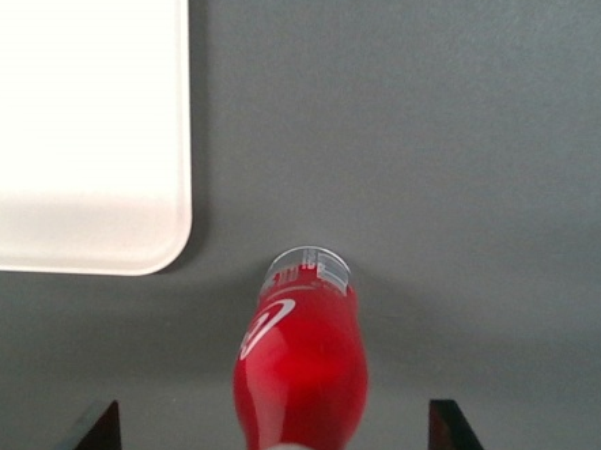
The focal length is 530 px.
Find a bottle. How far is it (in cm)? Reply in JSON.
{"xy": [299, 369], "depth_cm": 16.7}
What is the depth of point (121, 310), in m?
0.297
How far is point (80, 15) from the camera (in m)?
0.263
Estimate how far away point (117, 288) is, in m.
0.295
